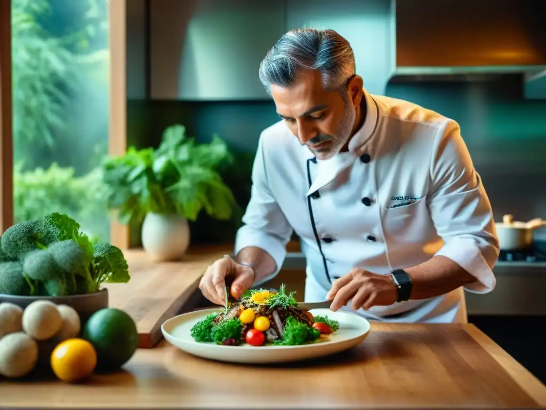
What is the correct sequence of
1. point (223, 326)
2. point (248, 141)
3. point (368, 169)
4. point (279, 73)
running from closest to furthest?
point (223, 326)
point (279, 73)
point (368, 169)
point (248, 141)

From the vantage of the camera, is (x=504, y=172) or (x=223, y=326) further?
(x=504, y=172)

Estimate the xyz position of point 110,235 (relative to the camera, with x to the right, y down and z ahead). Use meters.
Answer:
(-0.80, 0.15, 3.15)

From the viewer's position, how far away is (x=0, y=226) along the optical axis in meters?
2.41

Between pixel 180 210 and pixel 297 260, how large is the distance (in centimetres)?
57

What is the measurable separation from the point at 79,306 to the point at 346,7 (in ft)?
7.81

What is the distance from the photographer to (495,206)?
3.27m

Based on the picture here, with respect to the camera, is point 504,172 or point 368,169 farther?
point 504,172

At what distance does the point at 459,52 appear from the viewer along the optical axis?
282 cm

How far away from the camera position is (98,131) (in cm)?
319

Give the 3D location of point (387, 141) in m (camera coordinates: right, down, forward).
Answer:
(0.32, -0.18, 1.80)

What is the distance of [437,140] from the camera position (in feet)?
5.70

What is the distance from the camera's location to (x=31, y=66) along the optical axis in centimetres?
282

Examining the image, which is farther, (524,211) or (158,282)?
(524,211)

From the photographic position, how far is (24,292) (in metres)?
1.13

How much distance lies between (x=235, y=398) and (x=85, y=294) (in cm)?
34

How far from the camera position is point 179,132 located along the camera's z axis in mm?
3016

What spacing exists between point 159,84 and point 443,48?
137 cm

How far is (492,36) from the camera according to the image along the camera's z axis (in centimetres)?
281

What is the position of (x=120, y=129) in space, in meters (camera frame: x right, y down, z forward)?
(-0.70, -0.35, 2.96)

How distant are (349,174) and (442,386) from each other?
86cm

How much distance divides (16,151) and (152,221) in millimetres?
666

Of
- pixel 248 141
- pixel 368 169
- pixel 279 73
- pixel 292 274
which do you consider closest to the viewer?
pixel 279 73
